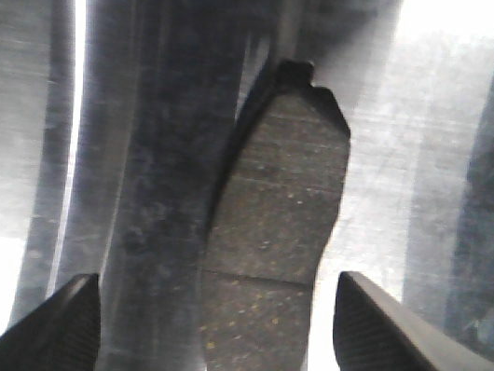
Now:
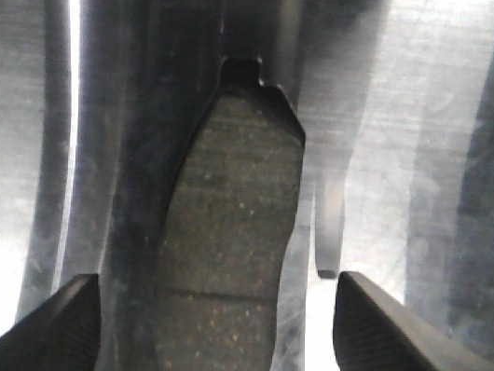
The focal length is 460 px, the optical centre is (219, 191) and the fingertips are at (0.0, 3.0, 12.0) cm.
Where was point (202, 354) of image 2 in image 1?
[243, 337]
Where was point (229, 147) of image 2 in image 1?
[283, 141]
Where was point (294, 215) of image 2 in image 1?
[338, 206]
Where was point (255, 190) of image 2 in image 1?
[305, 182]
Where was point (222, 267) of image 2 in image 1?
[268, 253]
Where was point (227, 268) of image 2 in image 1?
[272, 255]
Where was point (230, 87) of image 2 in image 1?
[285, 86]
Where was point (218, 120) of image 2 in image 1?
[274, 116]
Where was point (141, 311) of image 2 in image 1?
[182, 297]
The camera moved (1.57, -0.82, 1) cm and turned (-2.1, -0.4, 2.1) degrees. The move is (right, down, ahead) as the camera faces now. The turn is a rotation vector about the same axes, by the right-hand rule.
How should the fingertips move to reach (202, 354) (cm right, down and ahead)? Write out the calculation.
Same point in image 1: (243, 337)
Lens distortion: small
With the camera's turn undone = (243, 337) rotated by (2.1, 0.4, -2.1) degrees = (251, 318)
Parallax in x = 251 − 202 = 49 px
Pixels from centre = 251 − 219 = 32 px
Depth = (focal length × move right − pixels from centre × move ahead) ÷ parallax = (460 × 1.57 − 32 × 1) ÷ 49 = (722.2 − 32) ÷ 49 = 690.2 ÷ 49 = 14.1 cm
Right of the camera = (x − centre x) × depth ÷ focal length = (202 − 219) × 14.1 ÷ 460 = -0.5 cm
Down from the camera = (y − centre y) × depth ÷ focal length = (354 − 191) × 14.1 ÷ 460 = 5.0 cm
From the fingertips = (right, down, depth) − fingertips = (-0.5, 5.0, 14.1) − (0.0, 3.0, 12.0) = (-0.5, 2.0, 2.1) cm
Between the fingers? no
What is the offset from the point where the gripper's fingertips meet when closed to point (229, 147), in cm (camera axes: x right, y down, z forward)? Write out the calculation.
Same point in image 1: (283, 141)
Lens distortion: small
With the camera's turn undone = (283, 141) rotated by (2.1, 0.4, -2.1) degrees = (284, 121)
Parallax in x = 284 − 229 = 55 px
Pixels from centre = 284 − 219 = 65 px
Depth = (focal length × move right − pixels from centre × move ahead) ÷ parallax = (460 × 1.57 − 65 × 1) ÷ 55 = (722.2 − 65) ÷ 55 = 657.2 ÷ 55 = 11.9 cm
Right of the camera = (x − centre x) × depth ÷ focal length = (229 − 219) × 11.9 ÷ 460 = 0.3 cm
Down from the camera = (y − centre y) × depth ÷ focal length = (147 − 191) × 11.9 ÷ 460 = -1.1 cm
From the fingertips = (right, down, depth) − fingertips = (0.3, -1.1, 11.9) − (0.0, 3.0, 12.0) = (0.3, -4.1, -0.1) cm
Between the fingers? no
